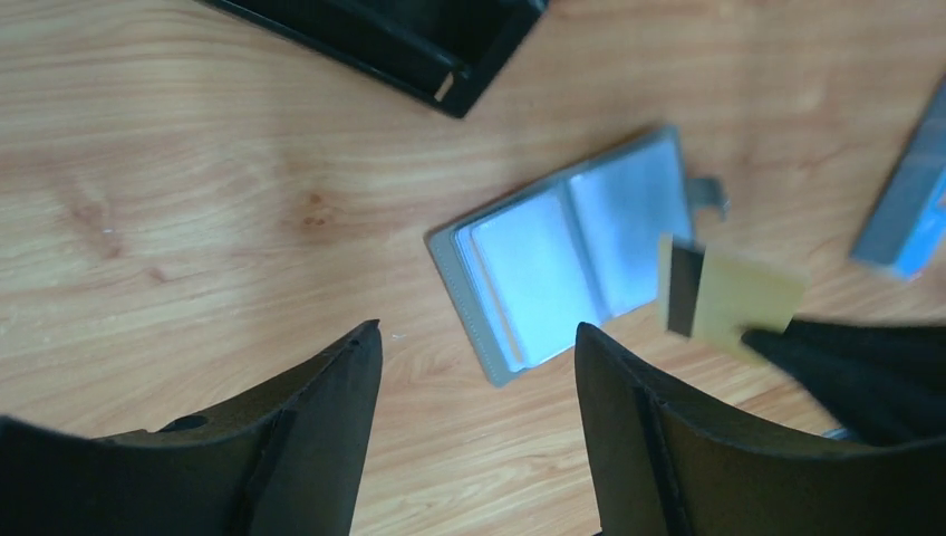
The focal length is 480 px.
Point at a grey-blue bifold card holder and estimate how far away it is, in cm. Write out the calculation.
Location: (547, 259)
Endpoints: (458, 313), (719, 183)
Span in the image = sqrt((719 - 458)^2 + (313 - 183)^2) = 292 px
Real span ≈ 17.4 cm
Distance = focal length * real span / span in the image = 480 * 17.4 / 292 = 28.6 cm
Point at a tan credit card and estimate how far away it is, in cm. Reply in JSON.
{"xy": [727, 293], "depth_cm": 19.9}
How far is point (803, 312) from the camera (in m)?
0.381
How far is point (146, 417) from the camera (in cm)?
23.1
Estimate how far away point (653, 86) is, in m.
0.282
